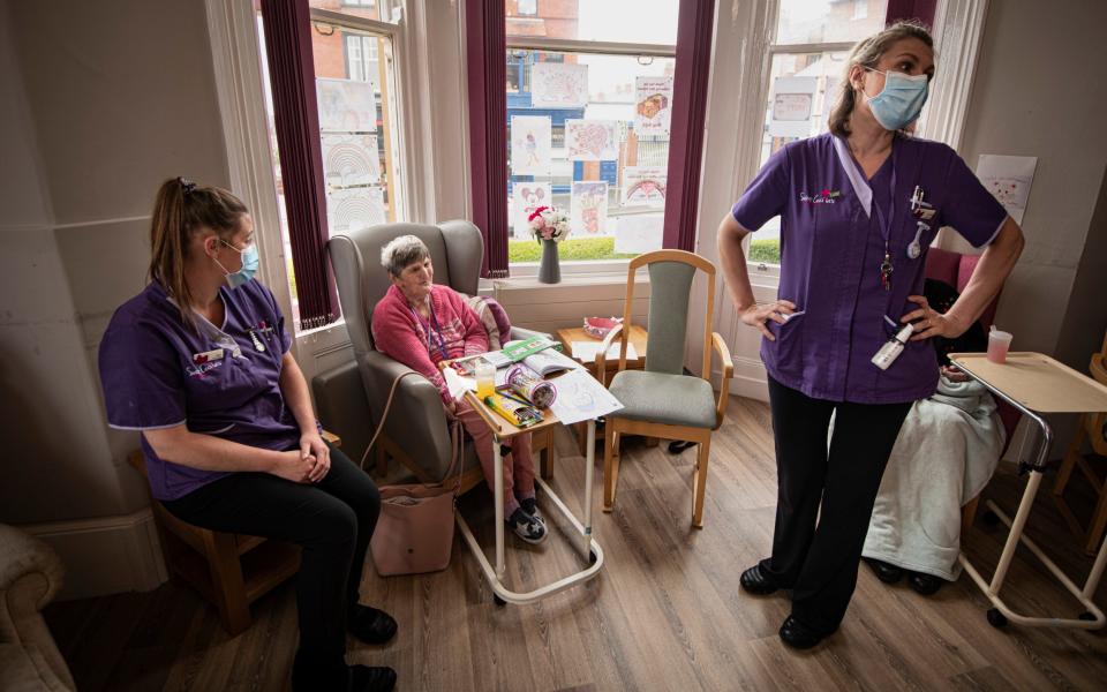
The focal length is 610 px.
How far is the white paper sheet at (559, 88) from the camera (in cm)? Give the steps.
Edge pixels: (530, 85), (588, 85)
Actual span ≈ 30.7 cm
Span in pixels = 588 - 530 = 58 px
Distance from the camera = focal length * actual span / span in pixels = 610 * 30.7 / 58 = 322.9 cm
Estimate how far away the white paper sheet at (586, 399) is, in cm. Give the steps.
Edge pixels: (554, 416), (611, 393)
Actual span ≈ 19.4 cm
Span in pixels = sqrt((611 - 554)^2 + (416 - 393)^2) = 61 px
Distance from the camera = focal length * actual span / span in pixels = 610 * 19.4 / 61 = 194.0 cm
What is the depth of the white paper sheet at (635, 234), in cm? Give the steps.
Edge pixels: (614, 234), (662, 234)
Actual span ≈ 28.6 cm
Span in pixels = 662 - 614 = 48 px
Distance from the camera = focal length * actual span / span in pixels = 610 * 28.6 / 48 = 363.5 cm
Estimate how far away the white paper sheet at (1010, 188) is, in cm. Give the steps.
Edge pixels: (1017, 155), (1018, 223)
Actual span ≈ 29.9 cm
Span in pixels = sqrt((1018 - 1017)^2 + (223 - 155)^2) = 68 px
Distance from the camera = focal length * actual span / span in pixels = 610 * 29.9 / 68 = 268.2 cm
